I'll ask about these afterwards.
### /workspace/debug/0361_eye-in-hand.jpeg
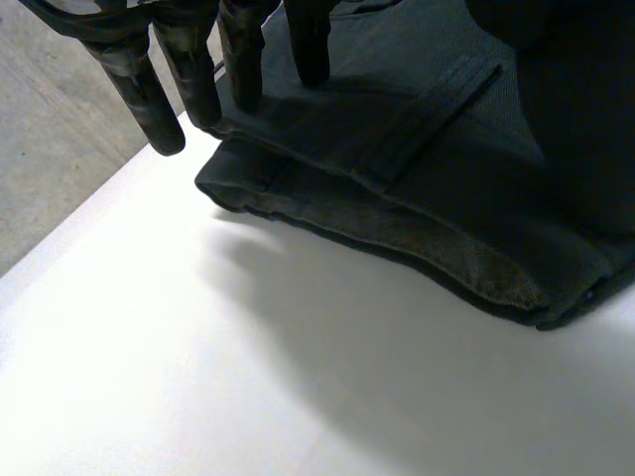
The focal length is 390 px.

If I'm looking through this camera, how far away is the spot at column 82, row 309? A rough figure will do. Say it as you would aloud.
Twenty-five centimetres.
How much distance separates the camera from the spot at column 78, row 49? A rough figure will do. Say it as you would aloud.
Fifty centimetres.
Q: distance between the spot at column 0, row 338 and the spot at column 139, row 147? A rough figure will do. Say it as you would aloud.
Thirty-four centimetres.
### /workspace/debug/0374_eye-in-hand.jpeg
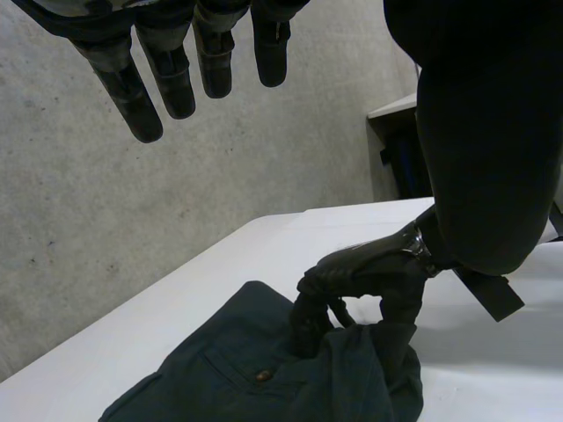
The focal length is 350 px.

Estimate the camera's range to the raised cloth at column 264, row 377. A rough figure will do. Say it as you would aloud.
Thirty-three centimetres.
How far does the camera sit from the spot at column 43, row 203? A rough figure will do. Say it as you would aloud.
Fifty-nine centimetres.
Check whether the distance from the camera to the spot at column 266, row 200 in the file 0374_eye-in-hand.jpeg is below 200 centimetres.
Yes.
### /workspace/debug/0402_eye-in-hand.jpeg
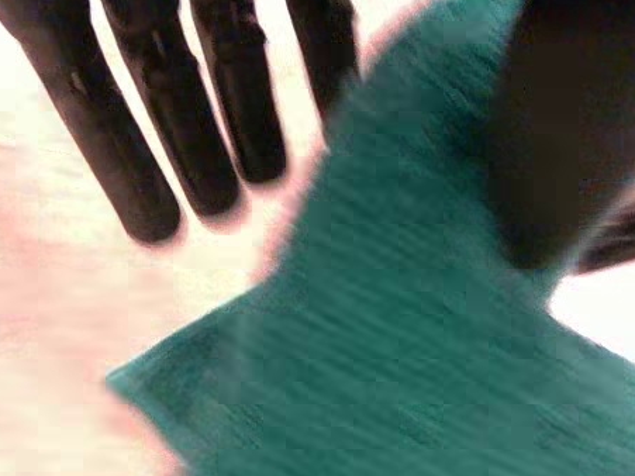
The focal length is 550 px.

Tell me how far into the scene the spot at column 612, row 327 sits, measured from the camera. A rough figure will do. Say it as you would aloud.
Forty-four centimetres.
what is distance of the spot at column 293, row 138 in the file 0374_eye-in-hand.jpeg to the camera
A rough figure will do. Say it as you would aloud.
One hundred nineteen centimetres.
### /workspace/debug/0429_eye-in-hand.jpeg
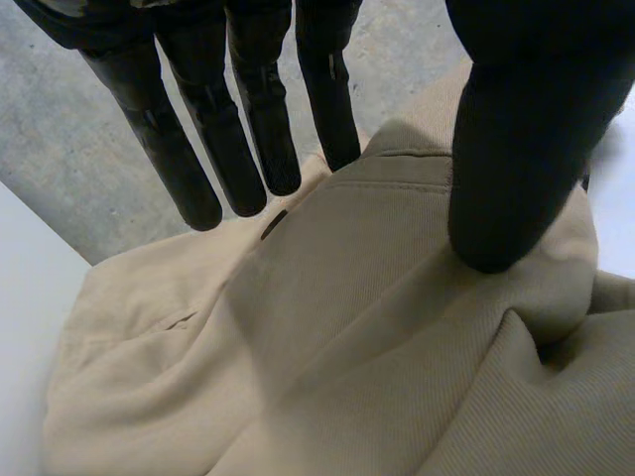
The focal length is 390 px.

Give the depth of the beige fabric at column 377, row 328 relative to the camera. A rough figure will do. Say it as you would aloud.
Nine centimetres.
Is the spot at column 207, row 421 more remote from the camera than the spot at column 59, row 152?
No.
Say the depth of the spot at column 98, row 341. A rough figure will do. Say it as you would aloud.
Twenty-four centimetres.
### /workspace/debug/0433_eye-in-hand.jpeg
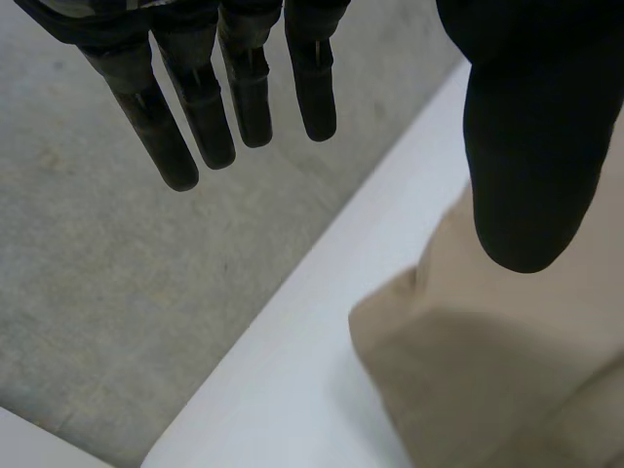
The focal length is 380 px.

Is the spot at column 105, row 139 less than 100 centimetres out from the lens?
Yes.
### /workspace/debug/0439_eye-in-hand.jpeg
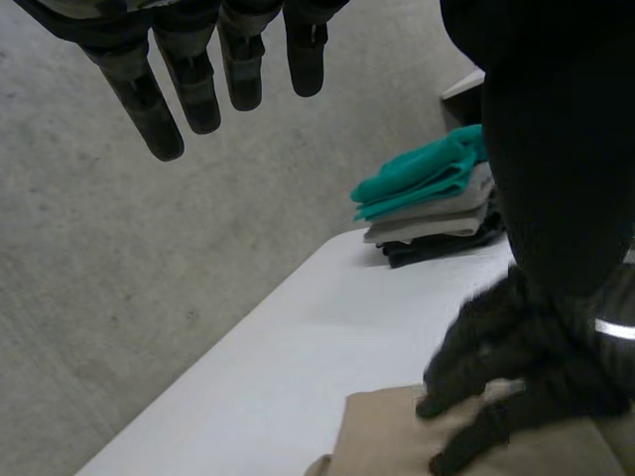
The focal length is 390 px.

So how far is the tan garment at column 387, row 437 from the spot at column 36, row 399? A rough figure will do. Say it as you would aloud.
Fifty centimetres.
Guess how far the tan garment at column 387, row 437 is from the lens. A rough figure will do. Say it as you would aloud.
Thirty-three centimetres.
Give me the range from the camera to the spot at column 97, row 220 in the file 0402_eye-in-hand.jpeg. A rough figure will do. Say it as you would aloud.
Sixty-three centimetres.
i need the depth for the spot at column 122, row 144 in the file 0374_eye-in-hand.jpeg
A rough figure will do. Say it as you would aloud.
Seventy-two centimetres.
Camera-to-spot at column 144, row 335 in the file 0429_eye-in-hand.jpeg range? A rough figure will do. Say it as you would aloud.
Twenty-three centimetres.
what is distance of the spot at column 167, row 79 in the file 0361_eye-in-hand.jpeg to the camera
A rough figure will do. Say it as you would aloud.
Fifty-six centimetres.
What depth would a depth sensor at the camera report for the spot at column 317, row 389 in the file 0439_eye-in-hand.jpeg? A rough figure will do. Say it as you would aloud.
Forty-six centimetres.
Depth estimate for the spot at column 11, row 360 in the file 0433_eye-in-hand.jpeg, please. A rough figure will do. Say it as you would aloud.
Fifty-six centimetres.
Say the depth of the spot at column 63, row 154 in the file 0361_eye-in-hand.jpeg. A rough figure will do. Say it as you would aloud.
Fifty-one centimetres.
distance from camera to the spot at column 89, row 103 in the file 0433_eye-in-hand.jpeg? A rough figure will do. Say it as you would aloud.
Fifty-eight centimetres.
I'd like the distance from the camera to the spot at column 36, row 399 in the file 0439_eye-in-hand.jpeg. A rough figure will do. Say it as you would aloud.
Fifty-four centimetres.
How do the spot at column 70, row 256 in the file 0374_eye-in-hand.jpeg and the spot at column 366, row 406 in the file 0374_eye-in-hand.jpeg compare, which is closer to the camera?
The spot at column 366, row 406 in the file 0374_eye-in-hand.jpeg.
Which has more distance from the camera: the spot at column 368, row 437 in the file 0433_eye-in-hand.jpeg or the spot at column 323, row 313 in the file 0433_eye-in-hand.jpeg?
The spot at column 323, row 313 in the file 0433_eye-in-hand.jpeg.
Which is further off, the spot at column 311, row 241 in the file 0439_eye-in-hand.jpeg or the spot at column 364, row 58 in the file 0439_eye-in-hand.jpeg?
The spot at column 364, row 58 in the file 0439_eye-in-hand.jpeg.
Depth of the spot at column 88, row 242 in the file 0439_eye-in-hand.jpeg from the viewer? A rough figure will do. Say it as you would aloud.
Sixty-two centimetres.
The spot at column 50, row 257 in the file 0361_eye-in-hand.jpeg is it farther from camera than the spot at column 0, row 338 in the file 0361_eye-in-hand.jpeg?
Yes.
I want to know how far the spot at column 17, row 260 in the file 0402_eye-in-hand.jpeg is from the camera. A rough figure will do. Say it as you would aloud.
Fifty-seven centimetres.
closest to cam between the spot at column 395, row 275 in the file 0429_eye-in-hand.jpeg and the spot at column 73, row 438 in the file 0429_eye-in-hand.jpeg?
The spot at column 395, row 275 in the file 0429_eye-in-hand.jpeg.
